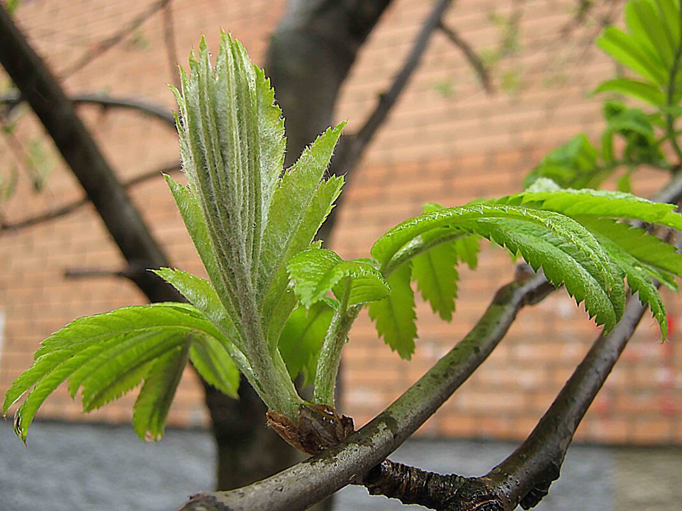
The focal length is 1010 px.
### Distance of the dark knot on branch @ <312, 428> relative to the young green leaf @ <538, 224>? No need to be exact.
My estimate is 2 in.

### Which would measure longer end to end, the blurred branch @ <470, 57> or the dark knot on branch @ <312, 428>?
The blurred branch comes out bigger.

